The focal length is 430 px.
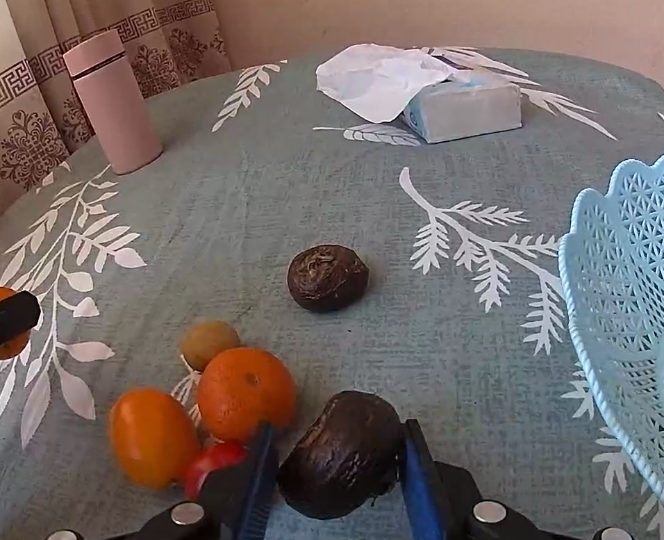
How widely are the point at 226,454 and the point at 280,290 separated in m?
0.110

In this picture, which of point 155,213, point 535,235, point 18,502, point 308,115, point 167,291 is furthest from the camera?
point 308,115

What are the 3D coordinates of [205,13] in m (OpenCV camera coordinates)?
(-0.323, -0.682, 0.941)

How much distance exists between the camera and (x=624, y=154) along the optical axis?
282 mm

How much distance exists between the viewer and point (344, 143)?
34.8 cm

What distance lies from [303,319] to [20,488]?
176mm

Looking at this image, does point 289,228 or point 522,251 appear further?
point 289,228

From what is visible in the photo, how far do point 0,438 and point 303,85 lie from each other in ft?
1.489

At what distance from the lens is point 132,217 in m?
0.335

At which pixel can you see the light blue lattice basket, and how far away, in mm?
[652,260], 171 mm

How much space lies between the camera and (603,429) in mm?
133

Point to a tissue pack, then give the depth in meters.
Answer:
[451, 104], 0.307 meters

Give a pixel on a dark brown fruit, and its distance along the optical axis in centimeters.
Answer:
(343, 455), 10.9 centimeters

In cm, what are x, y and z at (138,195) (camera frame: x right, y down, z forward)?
(-17.7, -7.3, 36.3)

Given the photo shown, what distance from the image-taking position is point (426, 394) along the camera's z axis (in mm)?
164

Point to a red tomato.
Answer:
[208, 463]

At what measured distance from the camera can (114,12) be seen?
0.641 meters

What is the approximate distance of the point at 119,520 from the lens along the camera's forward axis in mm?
139

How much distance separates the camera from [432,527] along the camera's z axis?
0.072 m

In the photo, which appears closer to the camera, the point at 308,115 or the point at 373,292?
the point at 373,292

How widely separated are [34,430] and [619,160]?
0.439 metres
